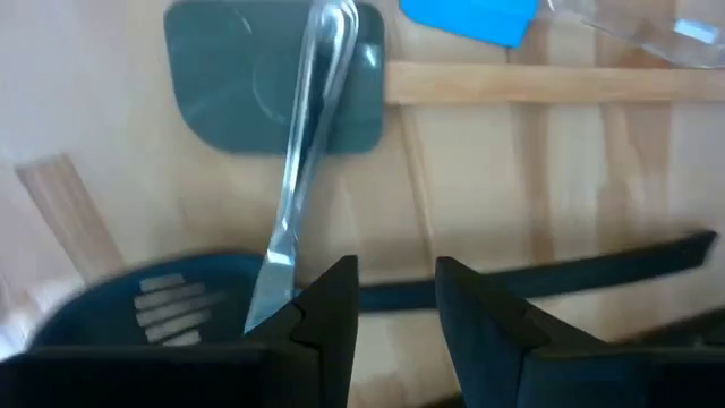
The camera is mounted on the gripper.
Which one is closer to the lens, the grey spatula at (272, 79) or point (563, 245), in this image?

The grey spatula at (272, 79).

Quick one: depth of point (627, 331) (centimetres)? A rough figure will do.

24 cm.

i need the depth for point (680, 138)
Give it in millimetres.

198 mm.

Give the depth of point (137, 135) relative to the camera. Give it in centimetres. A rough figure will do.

16 cm.

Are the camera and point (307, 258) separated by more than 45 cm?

No.

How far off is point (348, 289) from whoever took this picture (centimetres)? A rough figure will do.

8 cm.

